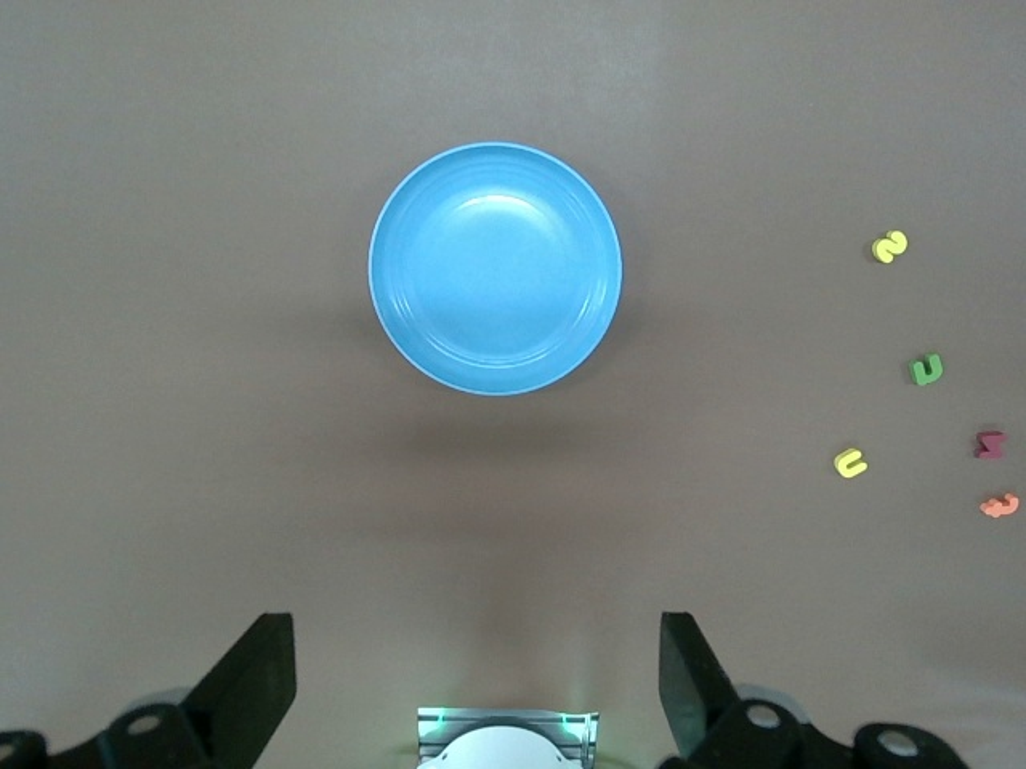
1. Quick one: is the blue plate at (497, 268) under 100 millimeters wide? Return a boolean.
false
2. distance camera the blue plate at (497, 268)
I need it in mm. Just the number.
502
